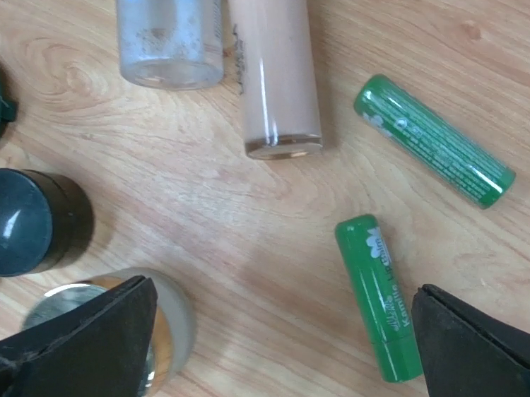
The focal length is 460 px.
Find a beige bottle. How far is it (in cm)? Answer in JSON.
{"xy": [282, 126], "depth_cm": 17.0}
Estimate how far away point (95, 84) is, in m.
0.210
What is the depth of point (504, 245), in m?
0.191
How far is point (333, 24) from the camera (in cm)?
19.4
